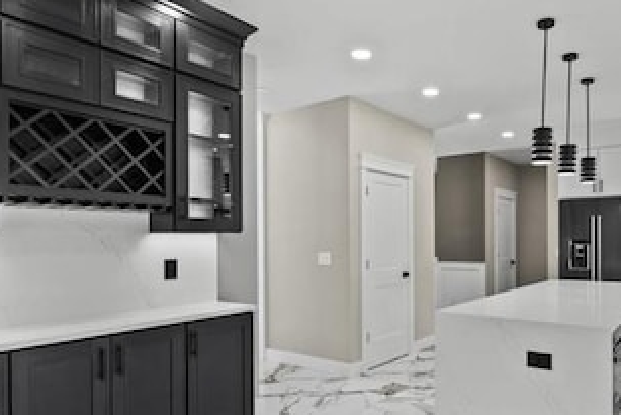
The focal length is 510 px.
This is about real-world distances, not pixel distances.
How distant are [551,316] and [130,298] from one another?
230cm

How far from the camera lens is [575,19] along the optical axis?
3.02m

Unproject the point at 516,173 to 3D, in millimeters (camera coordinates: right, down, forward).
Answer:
(3590, -589, 8263)

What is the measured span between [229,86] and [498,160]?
563 cm

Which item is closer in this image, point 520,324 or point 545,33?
point 520,324

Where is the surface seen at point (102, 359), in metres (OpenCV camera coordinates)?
(-0.92, 0.71, 2.52)

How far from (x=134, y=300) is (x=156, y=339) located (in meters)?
0.44

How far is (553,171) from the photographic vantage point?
25.4 ft

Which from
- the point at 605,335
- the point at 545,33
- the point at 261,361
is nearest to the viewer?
the point at 605,335

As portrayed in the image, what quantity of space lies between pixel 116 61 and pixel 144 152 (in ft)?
1.51

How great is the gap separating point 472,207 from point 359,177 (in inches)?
133

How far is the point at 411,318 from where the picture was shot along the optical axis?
5.47 meters

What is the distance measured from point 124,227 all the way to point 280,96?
233 centimetres

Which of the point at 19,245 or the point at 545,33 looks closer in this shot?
the point at 19,245

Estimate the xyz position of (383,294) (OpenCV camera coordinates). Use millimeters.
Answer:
(781, 904, 5114)

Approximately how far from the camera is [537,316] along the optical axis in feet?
7.74

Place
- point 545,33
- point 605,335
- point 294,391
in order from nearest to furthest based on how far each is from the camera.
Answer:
point 605,335 → point 545,33 → point 294,391

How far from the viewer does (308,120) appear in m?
5.18

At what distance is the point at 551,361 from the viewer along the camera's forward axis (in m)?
2.20

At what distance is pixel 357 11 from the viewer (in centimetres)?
319

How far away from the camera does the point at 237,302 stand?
362cm

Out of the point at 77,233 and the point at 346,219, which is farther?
the point at 346,219

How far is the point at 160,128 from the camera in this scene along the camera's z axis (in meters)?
2.97
